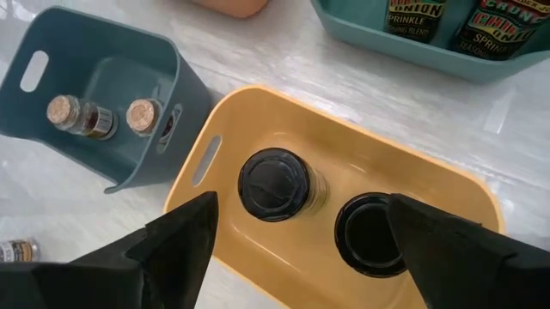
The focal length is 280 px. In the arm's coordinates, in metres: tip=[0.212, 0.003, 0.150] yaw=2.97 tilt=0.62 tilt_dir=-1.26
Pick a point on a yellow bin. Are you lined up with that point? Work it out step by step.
Yellow bin: pixel (281, 253)
Spot straight below the gripper: (341, 205)
Error right in the picture ≈ -0.054 m
Error up in the picture ≈ -0.044 m
Picture right, in the arm's axes = (cos(yaw), sin(yaw)) = (cos(2.97), sin(2.97)) = (-0.985, 0.171)
Picture up, in the arm's axes = (-sin(yaw), cos(yaw)) = (-0.171, -0.985)
Move = error right * picture right + error up * picture up = -0.054 * (-0.985, 0.171) + (-0.044) * (-0.171, -0.985) = (0.061, 0.034) m
Target = tip + move = (0.212, 0.003) + (0.061, 0.034) = (0.273, 0.037) m
Length of the move = sqrt(0.061^2 + 0.034^2) = 0.070 m
Lined up (within 0.02 m)? 0.070 >= 0.02, so no
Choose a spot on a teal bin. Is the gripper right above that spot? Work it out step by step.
Teal bin: pixel (115, 64)
Spot straight below the gripper: (341, 205)
Error right in the picture ≈ -0.270 m
Error up in the picture ≈ 0.172 m
Picture right, in the arm's axes = (cos(yaw), sin(yaw)) = (cos(2.97), sin(2.97)) = (-0.985, 0.171)
Picture up, in the arm's axes = (-sin(yaw), cos(yaw)) = (-0.171, -0.985)
Move = error right * picture right + error up * picture up = -0.270 * (-0.985, 0.171) + 0.172 * (-0.171, -0.985) = (0.237, -0.216) m
Target = tip + move = (0.212, 0.003) + (0.237, -0.216) = (0.449, -0.213) m
Length of the move = sqrt(0.237^2 + (-0.216)^2) = 0.321 m
Lined up (within 0.02 m)? 0.321 >= 0.02, so no
